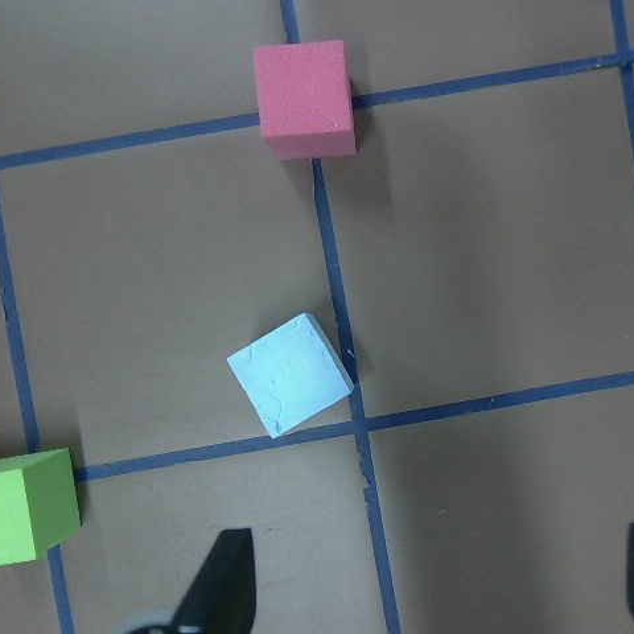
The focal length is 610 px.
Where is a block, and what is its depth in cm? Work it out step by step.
Pixel: (289, 373)
Endpoints: (249, 398), (333, 350)
Apparent size = √((333 − 249)² + (398 − 350)²) = 97 px
True size ≈ 6.2 cm
Distance = focal length × true size / apparent size = 610 × 6.2 / 97 = 39.0 cm
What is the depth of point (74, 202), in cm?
45.5
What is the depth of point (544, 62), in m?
0.460
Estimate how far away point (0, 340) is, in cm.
45.4
